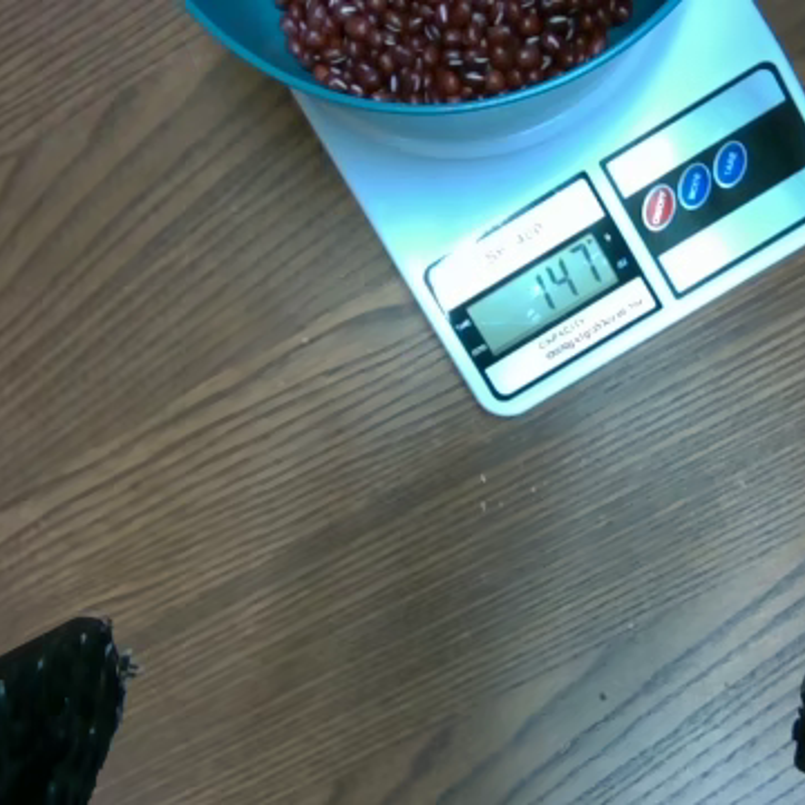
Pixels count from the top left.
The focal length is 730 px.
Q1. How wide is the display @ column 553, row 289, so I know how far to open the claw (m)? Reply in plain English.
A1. The display @ column 553, row 289 is approximately 0.021 m in width.

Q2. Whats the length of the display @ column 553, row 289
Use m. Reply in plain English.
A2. In the real world, the longest dimension of the display @ column 553, row 289 is about 0.051 m.

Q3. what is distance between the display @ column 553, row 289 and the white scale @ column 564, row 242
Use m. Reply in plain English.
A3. The direct distance between the display @ column 553, row 289 and the white scale @ column 564, row 242 works out to 0.017 m.

